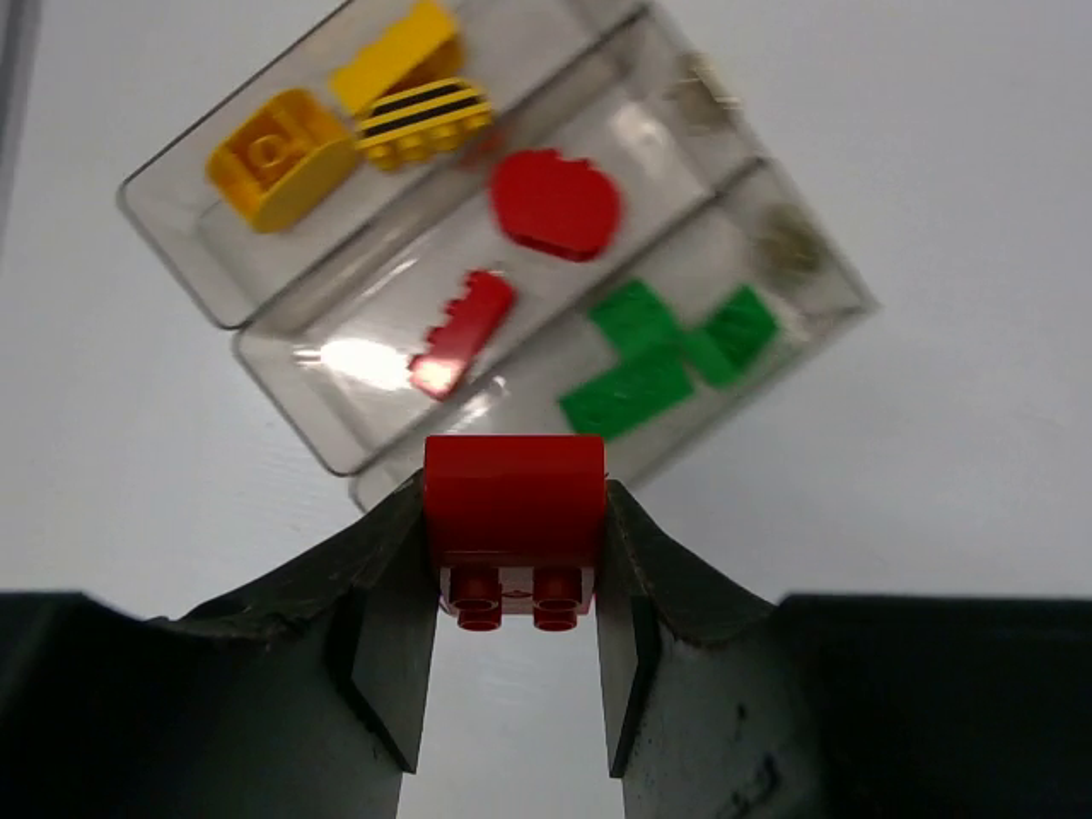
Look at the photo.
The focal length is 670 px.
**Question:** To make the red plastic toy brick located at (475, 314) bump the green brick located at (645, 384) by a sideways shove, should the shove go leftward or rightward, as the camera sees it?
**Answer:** rightward

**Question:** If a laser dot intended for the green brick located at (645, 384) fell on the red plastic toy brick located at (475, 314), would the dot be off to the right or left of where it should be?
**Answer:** left

